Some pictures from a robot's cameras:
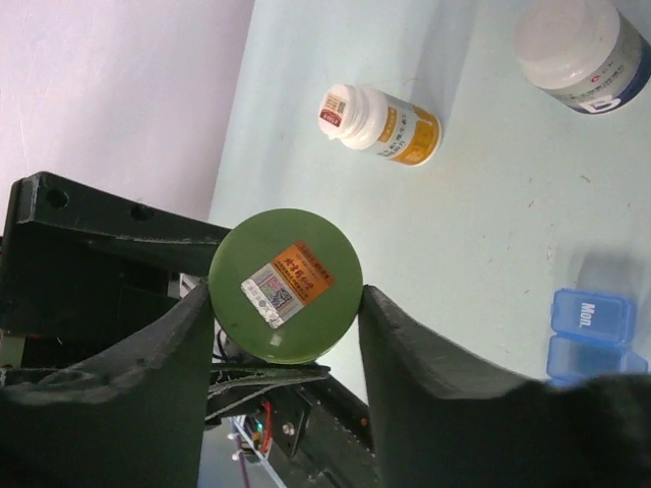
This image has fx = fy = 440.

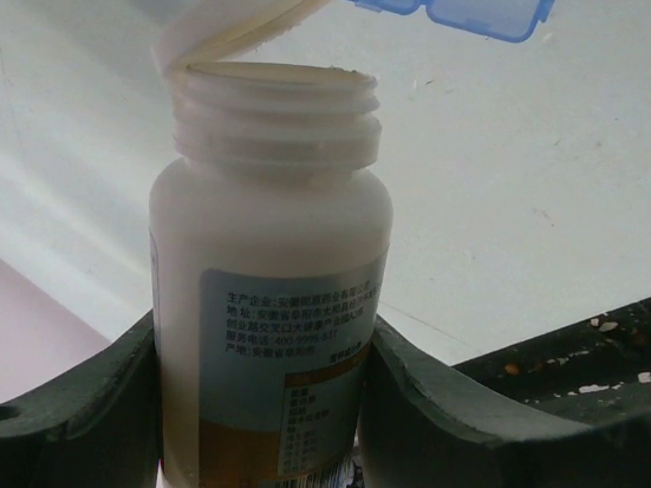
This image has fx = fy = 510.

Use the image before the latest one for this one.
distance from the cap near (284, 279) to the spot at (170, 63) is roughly 662 millimetres
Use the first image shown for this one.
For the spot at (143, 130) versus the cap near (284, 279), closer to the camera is the cap near (284, 279).
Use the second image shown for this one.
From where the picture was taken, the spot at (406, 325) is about 281 millimetres away.
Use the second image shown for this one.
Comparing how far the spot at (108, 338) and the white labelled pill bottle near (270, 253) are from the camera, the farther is the spot at (108, 338).
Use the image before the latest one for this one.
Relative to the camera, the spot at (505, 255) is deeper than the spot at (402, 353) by 253 millimetres.
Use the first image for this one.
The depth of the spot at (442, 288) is 375 millimetres.
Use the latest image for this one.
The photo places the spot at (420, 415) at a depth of 84 millimetres.
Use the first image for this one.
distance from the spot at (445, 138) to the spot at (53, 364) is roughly 336 millimetres
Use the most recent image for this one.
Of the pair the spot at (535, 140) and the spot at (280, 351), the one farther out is the spot at (535, 140).
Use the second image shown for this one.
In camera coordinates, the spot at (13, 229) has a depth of 478 millimetres.
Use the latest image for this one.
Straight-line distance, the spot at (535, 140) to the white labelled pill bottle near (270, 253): 121 millimetres.
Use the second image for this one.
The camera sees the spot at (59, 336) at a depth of 610 millimetres.
